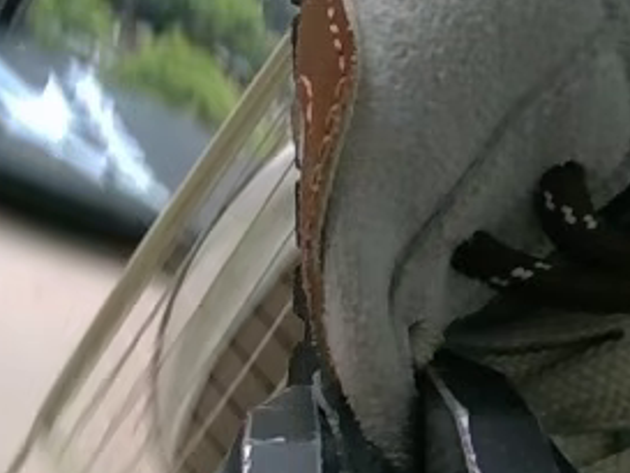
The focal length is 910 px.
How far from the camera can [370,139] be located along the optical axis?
0.258 feet

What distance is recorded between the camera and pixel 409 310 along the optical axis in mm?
82

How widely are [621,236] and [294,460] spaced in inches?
1.41

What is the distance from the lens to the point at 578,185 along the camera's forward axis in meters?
0.081

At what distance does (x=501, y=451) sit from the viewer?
72 mm

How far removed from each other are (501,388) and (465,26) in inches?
1.23

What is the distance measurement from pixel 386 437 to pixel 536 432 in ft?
0.044

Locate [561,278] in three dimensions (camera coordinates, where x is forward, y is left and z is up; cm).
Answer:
(8.3, -2.2, -0.4)

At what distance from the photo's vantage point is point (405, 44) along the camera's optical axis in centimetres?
7.7

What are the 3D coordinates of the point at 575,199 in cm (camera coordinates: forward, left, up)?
(8.1, -2.3, 0.3)

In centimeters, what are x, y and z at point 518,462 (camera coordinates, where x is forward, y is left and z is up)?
(7.0, -1.6, -1.8)

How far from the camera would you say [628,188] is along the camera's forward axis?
0.279 ft

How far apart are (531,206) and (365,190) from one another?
15 mm

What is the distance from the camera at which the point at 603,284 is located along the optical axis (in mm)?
83

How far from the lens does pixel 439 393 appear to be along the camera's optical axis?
0.259 ft

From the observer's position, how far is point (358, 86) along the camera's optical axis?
0.259 feet
